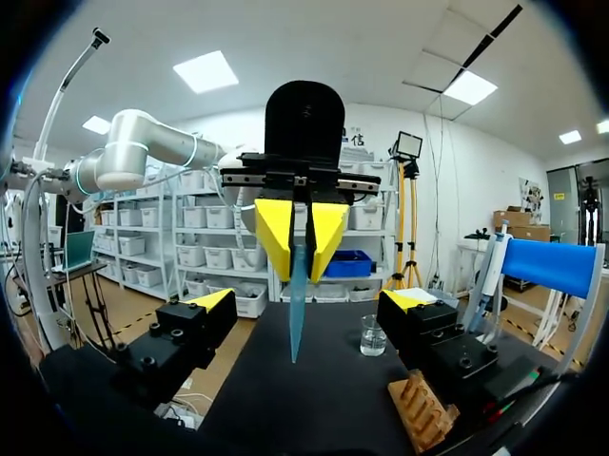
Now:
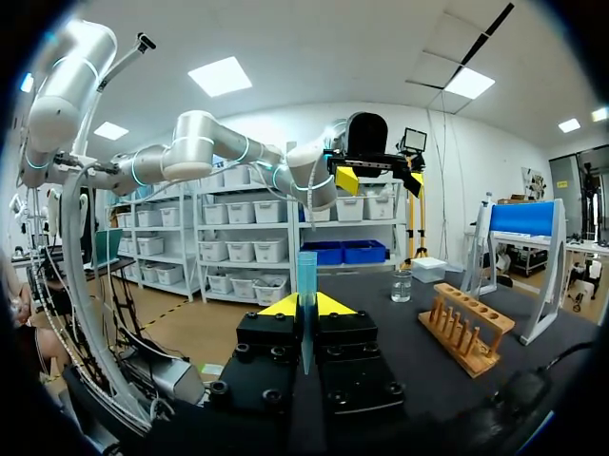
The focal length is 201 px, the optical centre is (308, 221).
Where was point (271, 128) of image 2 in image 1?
[258, 128]
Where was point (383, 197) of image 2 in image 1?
[372, 206]
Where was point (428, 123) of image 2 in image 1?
[424, 129]
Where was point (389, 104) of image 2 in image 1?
[384, 106]
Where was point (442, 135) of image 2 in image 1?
[438, 141]
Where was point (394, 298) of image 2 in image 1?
[363, 350]
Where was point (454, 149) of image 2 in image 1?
[450, 157]
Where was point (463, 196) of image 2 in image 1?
[458, 206]
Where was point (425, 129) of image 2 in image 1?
[421, 134]
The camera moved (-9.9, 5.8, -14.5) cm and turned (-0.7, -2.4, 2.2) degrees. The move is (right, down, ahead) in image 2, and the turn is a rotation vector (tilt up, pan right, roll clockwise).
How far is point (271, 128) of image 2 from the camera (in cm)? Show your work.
Same point in image 1: (258, 128)
Lens distortion: too large to triangulate
Depth by eye ≈ 254.8 cm
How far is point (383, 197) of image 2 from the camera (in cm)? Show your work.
Same point in image 1: (372, 206)
Lens distortion: small
Corrected for the turn = (372, 206) rotated by (0.7, 2.4, -2.2) degrees = (381, 201)
Disparity in y = 201 - 197 = 4 px, too small to triangulate
Depth by eye ≈ 182.8 cm
